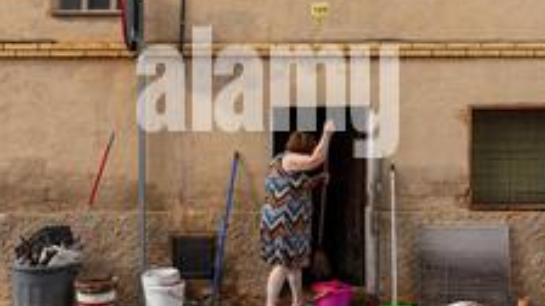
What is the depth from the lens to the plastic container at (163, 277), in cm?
831.2
